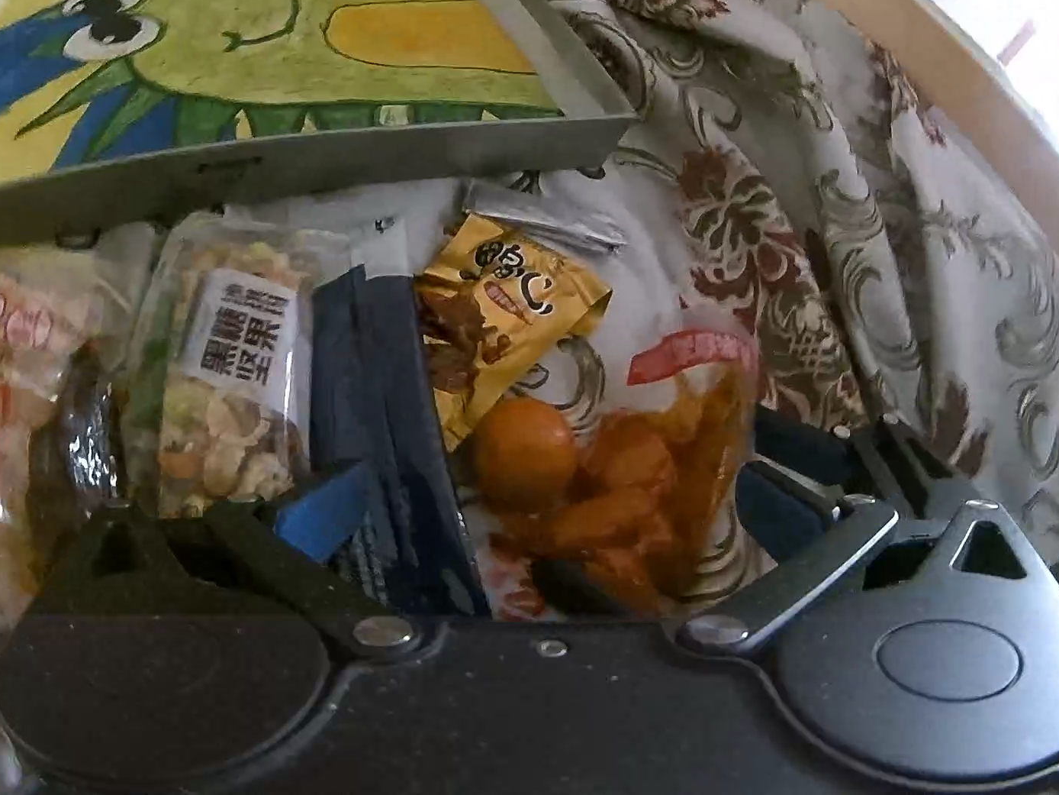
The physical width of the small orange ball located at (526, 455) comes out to 33 mm.
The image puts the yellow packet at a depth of 199 mm.
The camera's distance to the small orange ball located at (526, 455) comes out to 169 mm.
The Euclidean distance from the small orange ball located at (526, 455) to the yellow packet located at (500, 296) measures 58 mm.
